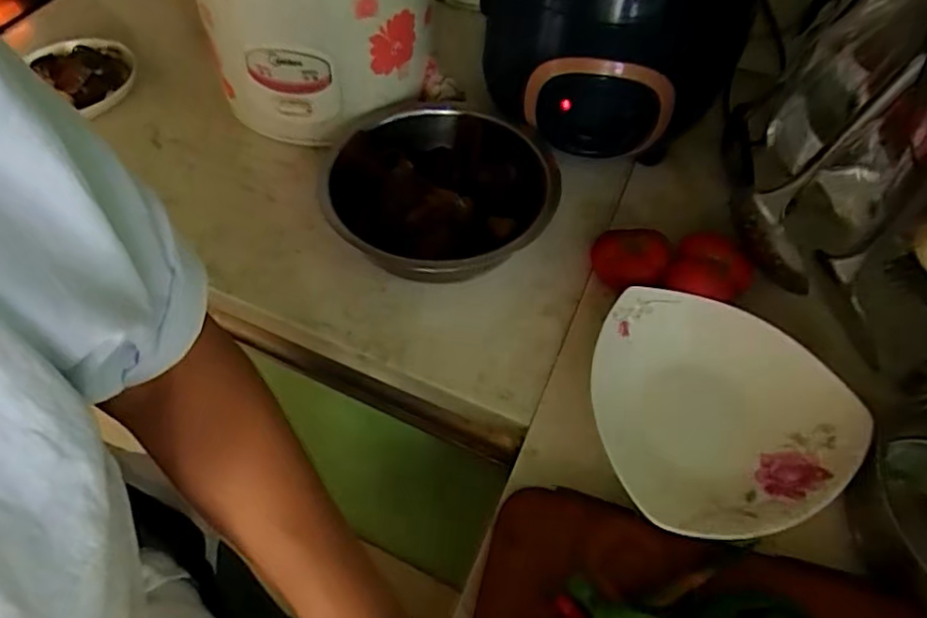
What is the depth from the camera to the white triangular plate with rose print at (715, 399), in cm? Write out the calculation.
Edges: (593, 417), (872, 417)
Real size across the line of sight ~ 21.8 cm
Size in the image = 872 - 593 = 279 px
Focal length ~ 620 px
Distance from the camera = focal length * real size / size in the image = 620 * 21.8 / 279 = 48.4 cm
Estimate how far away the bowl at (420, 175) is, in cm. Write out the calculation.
Edges: (318, 191), (562, 191)
Real size across the line of sight ~ 24.0 cm
Size in the image = 562 - 318 = 244 px
Distance from the camera = focal length * real size / size in the image = 620 * 24.0 / 244 = 61.0 cm
